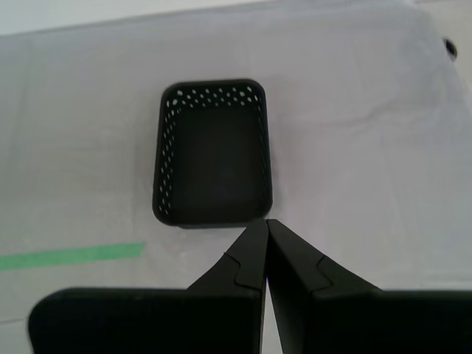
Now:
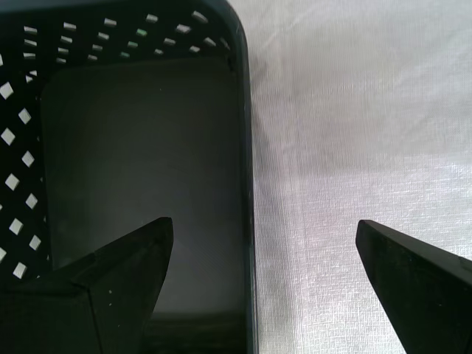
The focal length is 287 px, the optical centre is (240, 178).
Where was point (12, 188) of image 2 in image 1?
[170, 145]
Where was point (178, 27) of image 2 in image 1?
[240, 93]
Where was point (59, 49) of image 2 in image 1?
[195, 99]
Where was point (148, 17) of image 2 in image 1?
[233, 88]
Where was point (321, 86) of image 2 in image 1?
[287, 117]
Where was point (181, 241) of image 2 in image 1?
[233, 172]
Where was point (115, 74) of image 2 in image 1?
[209, 112]
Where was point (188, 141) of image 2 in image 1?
[237, 135]
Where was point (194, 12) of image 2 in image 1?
[247, 87]
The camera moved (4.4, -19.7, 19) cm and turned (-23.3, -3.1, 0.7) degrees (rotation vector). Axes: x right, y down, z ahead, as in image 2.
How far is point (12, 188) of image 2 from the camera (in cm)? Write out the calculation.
Same point in image 1: (170, 145)
Lens distortion: small
With the camera's turn undone = (170, 145) rotated by (23.3, 3.1, -0.7) degrees = (176, 16)
Parallax in y = 16 - 188 = -172 px
Pixels from centre = 16 - 178 = -162 px
Depth = (focal length * move down - pixels from centre * move ahead) / parallax = (287 * (-19.7) - (-162) * 19) / (-172) = (-5653.9 - (-3078)) / (-172) = -2575.9 / (-172) = 15.0 cm
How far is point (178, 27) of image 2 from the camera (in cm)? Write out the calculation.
Same point in image 1: (240, 93)
Lens distortion: small
With the camera's turn undone = (240, 93) rotated by (23.3, 3.1, -0.7) degrees = (256, -62)
Parallax in y = -62 - 27 = -89 px
Pixels from centre = -62 - 178 = -240 px
Depth = (focal length * move down - pixels from centre * move ahead) / parallax = (287 * (-19.7) - (-240) * 19) / (-89) = (-5653.9 - (-4560)) / (-89) = -1093.9 / (-89) = 12.3 cm
